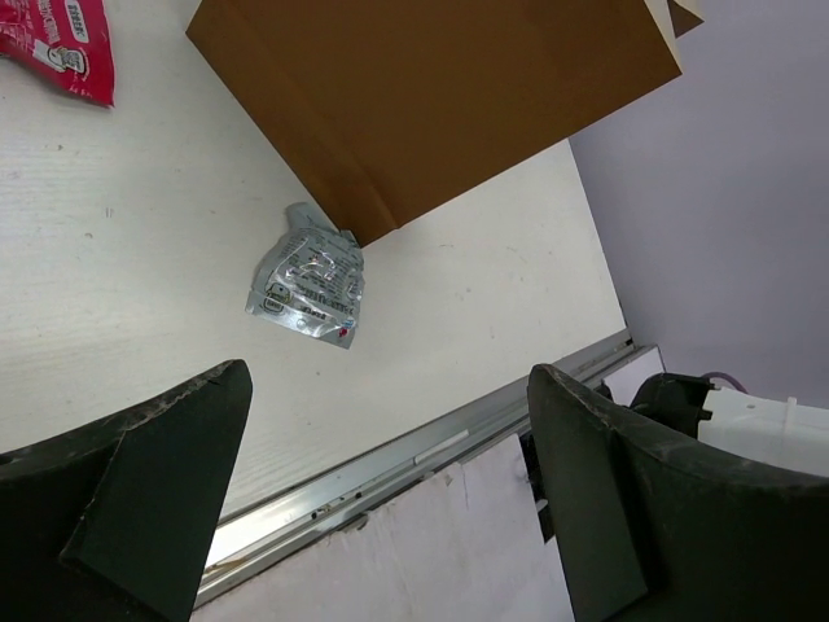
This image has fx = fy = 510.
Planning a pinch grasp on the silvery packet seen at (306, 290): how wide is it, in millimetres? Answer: Approx. 83 millimetres
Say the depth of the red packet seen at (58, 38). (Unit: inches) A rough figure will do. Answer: Approx. 12 inches
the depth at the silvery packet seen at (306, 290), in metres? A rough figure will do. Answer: Approx. 0.39 metres
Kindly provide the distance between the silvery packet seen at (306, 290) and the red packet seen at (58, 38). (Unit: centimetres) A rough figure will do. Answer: Approx. 22 centimetres
